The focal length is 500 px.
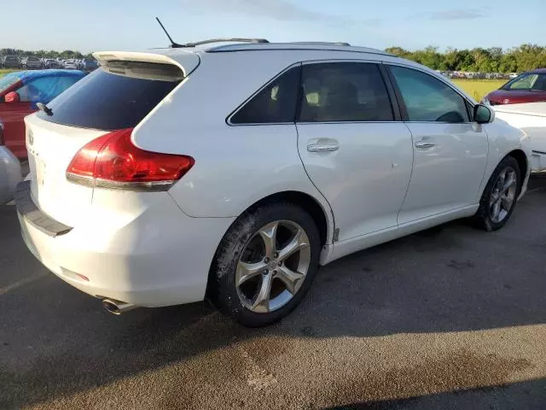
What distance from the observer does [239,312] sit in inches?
115

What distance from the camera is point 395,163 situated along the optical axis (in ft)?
11.7

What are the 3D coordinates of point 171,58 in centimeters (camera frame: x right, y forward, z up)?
(-56, 276, 81)

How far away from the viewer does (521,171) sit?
17.1ft

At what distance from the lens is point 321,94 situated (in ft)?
10.7

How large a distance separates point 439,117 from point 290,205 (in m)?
1.80

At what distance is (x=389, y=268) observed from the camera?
13.2ft

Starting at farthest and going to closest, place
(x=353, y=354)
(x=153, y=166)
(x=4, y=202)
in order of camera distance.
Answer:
1. (x=4, y=202)
2. (x=353, y=354)
3. (x=153, y=166)

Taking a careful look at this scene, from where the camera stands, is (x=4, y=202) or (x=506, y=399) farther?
(x=4, y=202)

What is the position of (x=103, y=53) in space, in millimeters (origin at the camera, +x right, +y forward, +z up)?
(-1069, 3148, 956)

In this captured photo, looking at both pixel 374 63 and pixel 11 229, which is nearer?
pixel 374 63

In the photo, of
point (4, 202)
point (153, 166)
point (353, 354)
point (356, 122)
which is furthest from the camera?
point (4, 202)

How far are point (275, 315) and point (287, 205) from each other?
707 mm

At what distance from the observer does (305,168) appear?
9.84 ft

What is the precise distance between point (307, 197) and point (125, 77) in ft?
4.29

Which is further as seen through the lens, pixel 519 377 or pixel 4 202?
pixel 4 202

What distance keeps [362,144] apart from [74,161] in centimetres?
180

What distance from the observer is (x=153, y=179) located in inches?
95.5

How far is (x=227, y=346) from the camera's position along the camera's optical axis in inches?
114

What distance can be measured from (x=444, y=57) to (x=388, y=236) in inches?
2918

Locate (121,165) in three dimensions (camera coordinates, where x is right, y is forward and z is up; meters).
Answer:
(-0.73, 2.41, 0.19)

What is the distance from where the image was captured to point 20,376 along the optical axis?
2.58 meters

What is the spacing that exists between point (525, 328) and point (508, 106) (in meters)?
5.12
